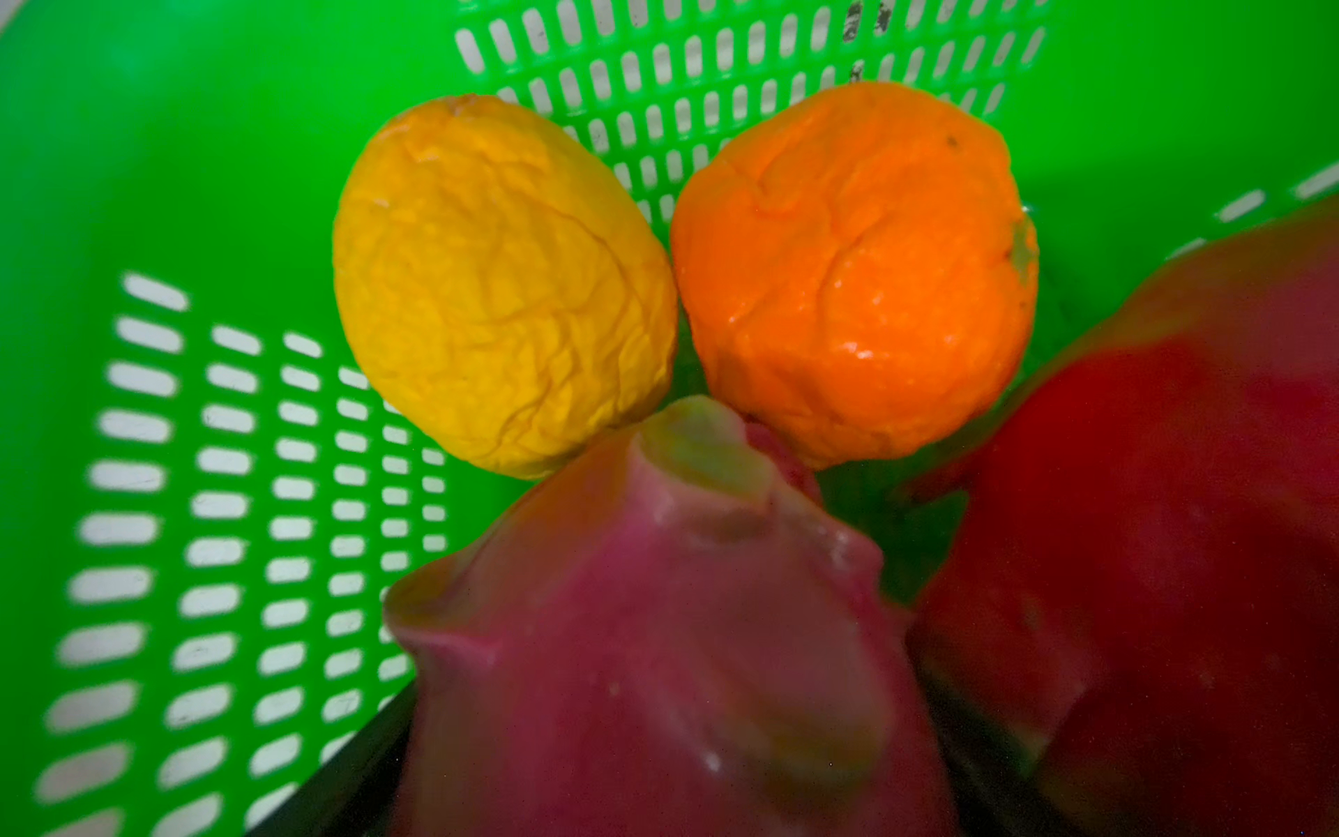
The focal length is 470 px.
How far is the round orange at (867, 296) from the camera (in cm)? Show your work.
True size ≈ 6.3 cm
Edge pixels: (802, 103), (919, 447)
Apparent size = √((919 - 802)² + (447 - 103)²) = 363 px
Depth = focal length · true size / apparent size = 470 · 6.3 / 363 = 8.2 cm
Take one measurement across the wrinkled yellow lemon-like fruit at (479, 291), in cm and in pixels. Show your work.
True size ≈ 6.0 cm
Edge pixels: (360, 367), (630, 197)
Apparent size = √((630 - 360)² + (367 - 197)²) = 319 px
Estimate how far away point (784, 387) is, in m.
0.086
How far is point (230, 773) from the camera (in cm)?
7.5
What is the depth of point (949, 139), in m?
0.075
